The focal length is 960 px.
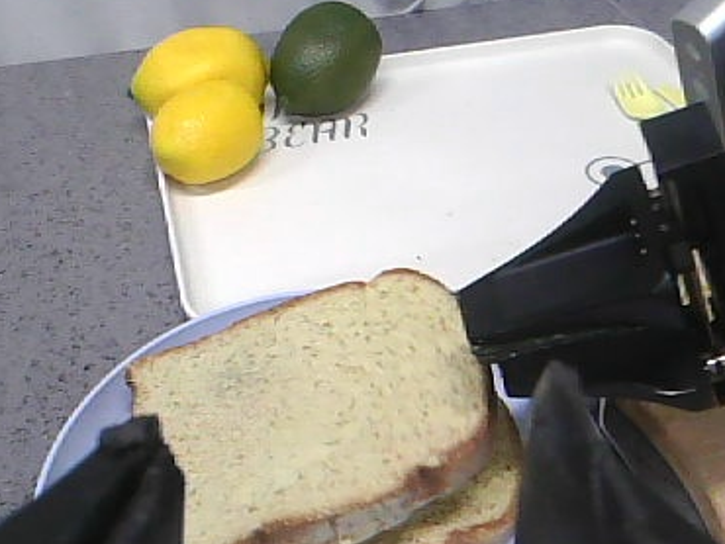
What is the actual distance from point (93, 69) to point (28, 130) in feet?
0.292

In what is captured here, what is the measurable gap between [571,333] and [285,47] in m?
0.360

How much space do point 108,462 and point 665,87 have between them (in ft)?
2.060

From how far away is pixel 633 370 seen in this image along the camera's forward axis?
12.99 inches

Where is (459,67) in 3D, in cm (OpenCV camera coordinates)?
(7.0, -14.9, 69.8)

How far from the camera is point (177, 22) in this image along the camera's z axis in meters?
0.740

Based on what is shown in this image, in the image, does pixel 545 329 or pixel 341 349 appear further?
pixel 341 349

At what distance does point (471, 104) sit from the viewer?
0.658 metres

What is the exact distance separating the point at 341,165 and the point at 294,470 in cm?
29.0

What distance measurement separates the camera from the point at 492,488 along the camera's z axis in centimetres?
37.6

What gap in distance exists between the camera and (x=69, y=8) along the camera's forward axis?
27.86 inches

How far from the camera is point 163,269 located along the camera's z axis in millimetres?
527

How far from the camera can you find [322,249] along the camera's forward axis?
0.533 m

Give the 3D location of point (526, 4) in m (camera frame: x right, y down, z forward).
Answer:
(0.135, -0.220, 0.791)

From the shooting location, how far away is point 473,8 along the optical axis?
0.789 m

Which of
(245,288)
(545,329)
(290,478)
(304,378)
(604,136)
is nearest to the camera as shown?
(545,329)

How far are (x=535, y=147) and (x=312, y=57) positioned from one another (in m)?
0.153

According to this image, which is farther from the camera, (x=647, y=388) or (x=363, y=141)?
(x=363, y=141)

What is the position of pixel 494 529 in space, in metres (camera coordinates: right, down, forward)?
(0.050, 0.098, 0.365)

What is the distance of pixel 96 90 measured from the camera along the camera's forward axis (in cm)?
68.7

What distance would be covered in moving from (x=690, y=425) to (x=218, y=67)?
1.146 feet

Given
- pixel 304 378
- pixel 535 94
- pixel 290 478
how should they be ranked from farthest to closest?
pixel 535 94 > pixel 304 378 > pixel 290 478

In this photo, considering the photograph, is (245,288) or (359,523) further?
(245,288)
